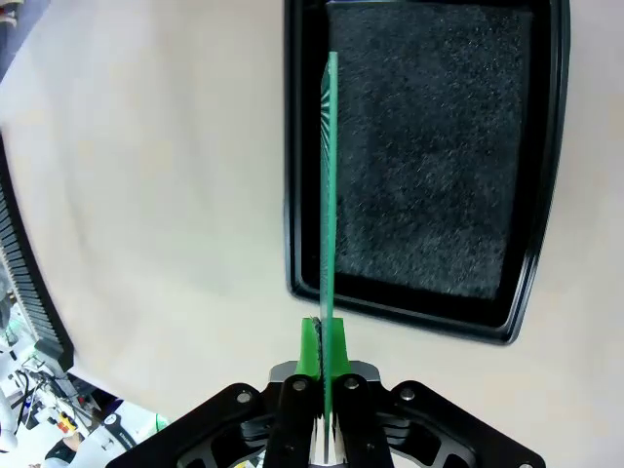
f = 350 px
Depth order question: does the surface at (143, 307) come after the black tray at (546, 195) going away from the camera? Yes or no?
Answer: Yes
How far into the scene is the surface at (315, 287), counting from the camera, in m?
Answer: About 0.211 meters
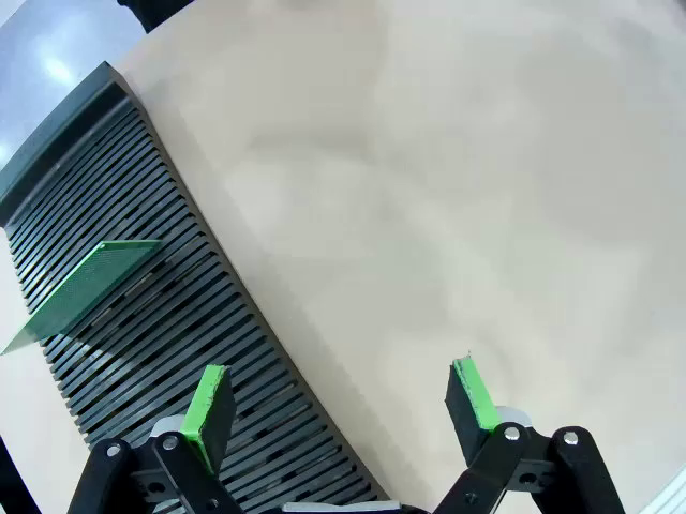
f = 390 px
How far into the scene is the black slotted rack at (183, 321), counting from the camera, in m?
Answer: About 0.235 meters
